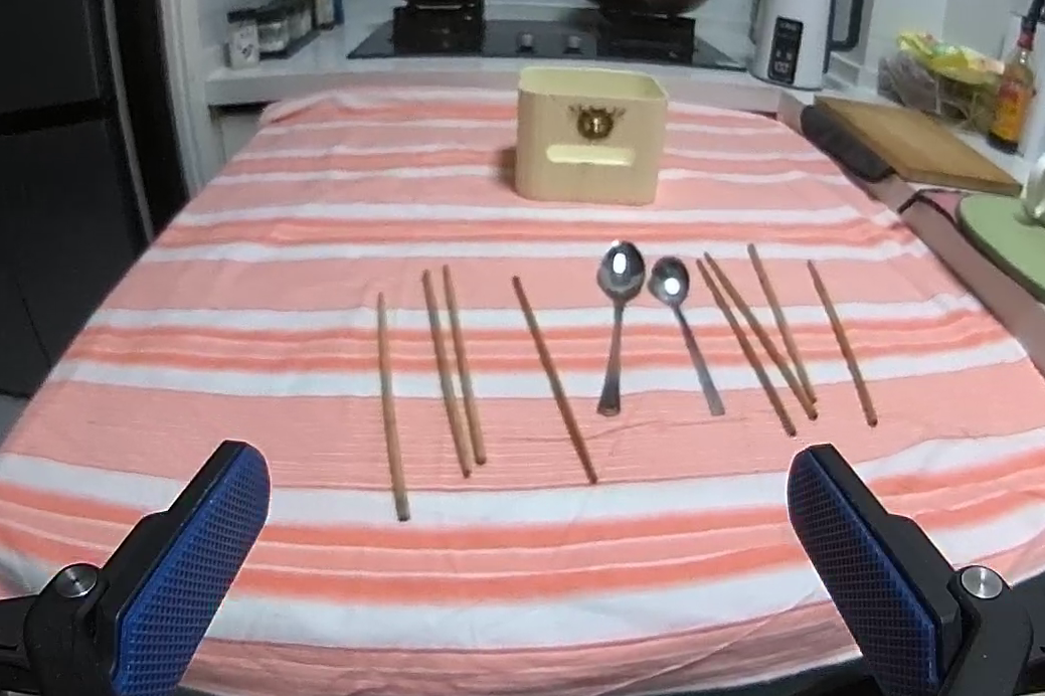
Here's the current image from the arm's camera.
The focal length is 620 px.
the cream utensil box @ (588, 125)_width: 6.2 inches
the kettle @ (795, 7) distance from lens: 37.0 inches
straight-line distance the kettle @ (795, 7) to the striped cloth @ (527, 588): 40.1 inches
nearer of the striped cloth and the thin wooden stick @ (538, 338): the striped cloth
